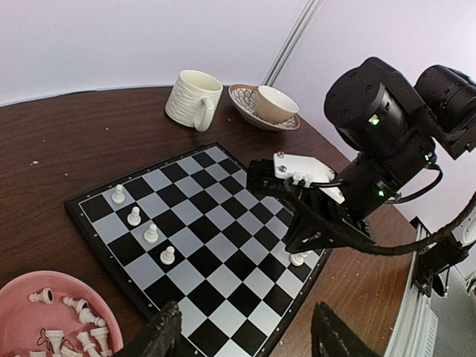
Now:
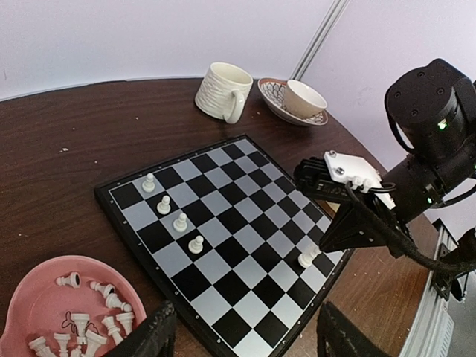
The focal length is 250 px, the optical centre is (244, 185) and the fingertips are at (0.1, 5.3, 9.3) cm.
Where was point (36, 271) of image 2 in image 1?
[8, 288]
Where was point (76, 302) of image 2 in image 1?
[49, 318]
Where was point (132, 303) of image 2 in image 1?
[105, 318]
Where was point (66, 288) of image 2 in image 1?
[39, 304]
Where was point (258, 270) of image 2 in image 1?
[232, 278]
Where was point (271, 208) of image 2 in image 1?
[244, 215]
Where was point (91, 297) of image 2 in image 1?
[65, 313]
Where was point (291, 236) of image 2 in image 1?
[265, 243]
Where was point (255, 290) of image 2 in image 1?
[230, 299]
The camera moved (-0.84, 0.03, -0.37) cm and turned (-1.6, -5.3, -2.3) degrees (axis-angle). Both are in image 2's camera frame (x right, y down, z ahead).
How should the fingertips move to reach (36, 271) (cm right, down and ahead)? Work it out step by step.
Match in image 1: (8, 288)
Lens distortion: too large to triangulate
Depth ≈ 15.9 cm
Right of the camera ≈ -18.4 cm
Down from the camera ≈ 7.6 cm
Offset = (right, down, depth) − fingertips = (-18.4, 7.6, 15.9) − (0.1, 5.3, 9.3) = (-18.5, 2.3, 6.6) cm
Between the fingers? no
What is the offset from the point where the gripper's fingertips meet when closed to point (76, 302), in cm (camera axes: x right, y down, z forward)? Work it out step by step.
Match in image 1: (49, 318)
Lens distortion: too large to triangulate
Depth ≈ 18.2 cm
Right of the camera ≈ -15.9 cm
Down from the camera ≈ 11.0 cm
Offset = (right, down, depth) − fingertips = (-15.9, 11.0, 18.2) − (0.1, 5.3, 9.3) = (-16.0, 5.7, 8.9) cm
Between the fingers? no
